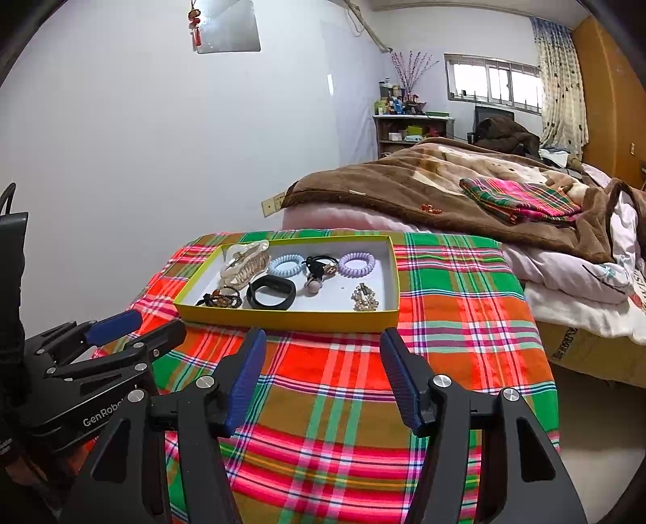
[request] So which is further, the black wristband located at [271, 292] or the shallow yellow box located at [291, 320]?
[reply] The black wristband lies farther out.
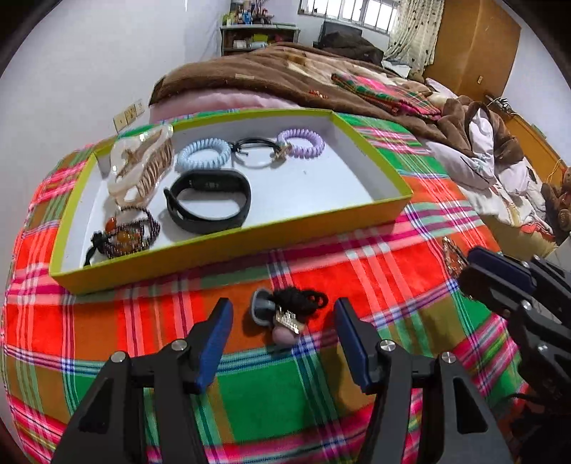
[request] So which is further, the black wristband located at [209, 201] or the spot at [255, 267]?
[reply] The black wristband located at [209, 201] lies farther out.
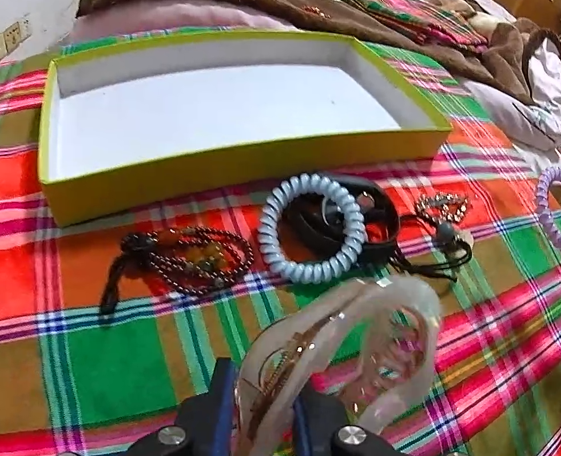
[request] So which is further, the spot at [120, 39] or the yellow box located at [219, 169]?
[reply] The spot at [120, 39] lies farther out.
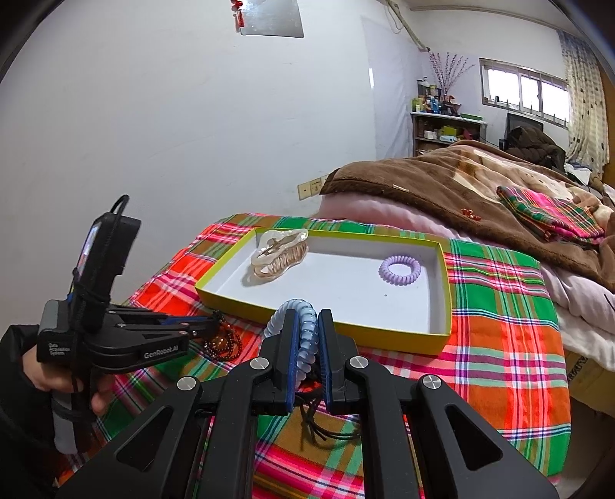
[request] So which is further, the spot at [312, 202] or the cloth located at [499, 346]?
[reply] The spot at [312, 202] lies farther out.
